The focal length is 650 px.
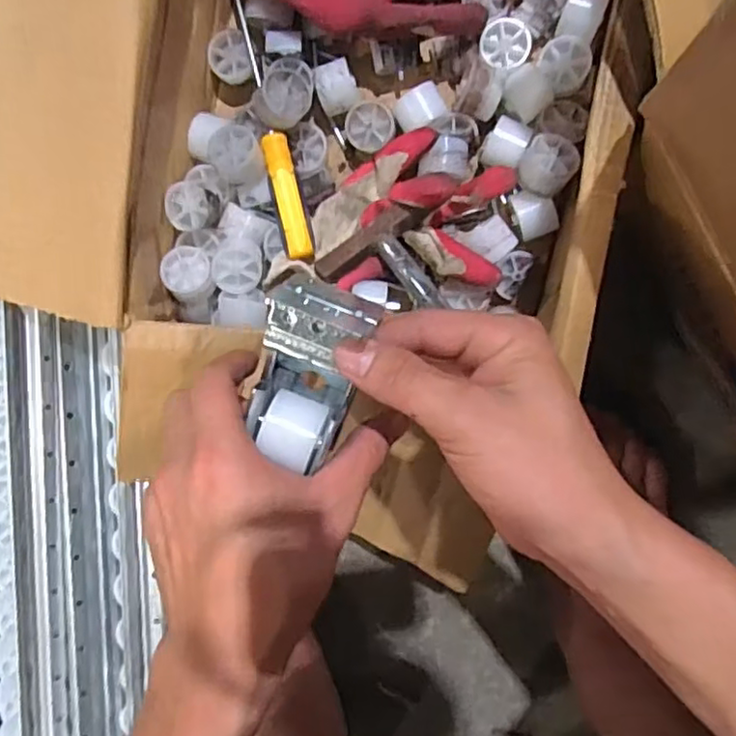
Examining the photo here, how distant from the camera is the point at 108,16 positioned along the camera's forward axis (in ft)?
1.183

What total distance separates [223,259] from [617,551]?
31.5 centimetres

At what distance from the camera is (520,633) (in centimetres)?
52.8

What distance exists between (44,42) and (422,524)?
0.385 metres

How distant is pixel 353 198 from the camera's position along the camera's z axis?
47.5 centimetres

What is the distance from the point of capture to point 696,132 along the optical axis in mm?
298

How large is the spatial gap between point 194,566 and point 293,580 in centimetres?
4.1

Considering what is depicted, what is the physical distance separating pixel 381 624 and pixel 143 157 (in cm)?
39.3

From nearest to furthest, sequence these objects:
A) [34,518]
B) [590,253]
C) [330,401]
[330,401], [590,253], [34,518]

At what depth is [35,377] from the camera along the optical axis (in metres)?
0.468

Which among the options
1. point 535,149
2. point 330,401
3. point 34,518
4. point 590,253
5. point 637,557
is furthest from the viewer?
point 34,518

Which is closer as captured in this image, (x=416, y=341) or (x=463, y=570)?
(x=416, y=341)

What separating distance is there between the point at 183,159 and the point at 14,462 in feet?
0.819

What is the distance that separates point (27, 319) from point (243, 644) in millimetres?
307

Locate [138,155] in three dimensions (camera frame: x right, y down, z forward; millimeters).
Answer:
(-140, -129, 389)

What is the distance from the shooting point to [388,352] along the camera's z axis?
270 millimetres

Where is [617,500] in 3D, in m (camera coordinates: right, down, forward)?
(0.091, 0.048, 0.243)

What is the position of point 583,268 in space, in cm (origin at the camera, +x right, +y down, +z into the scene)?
(12.0, -5.5, 36.5)

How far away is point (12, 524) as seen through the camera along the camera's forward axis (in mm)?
481

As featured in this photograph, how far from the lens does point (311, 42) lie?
0.463 metres

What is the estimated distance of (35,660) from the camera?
505mm

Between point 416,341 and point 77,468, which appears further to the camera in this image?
point 77,468

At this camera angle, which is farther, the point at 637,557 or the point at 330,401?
the point at 330,401
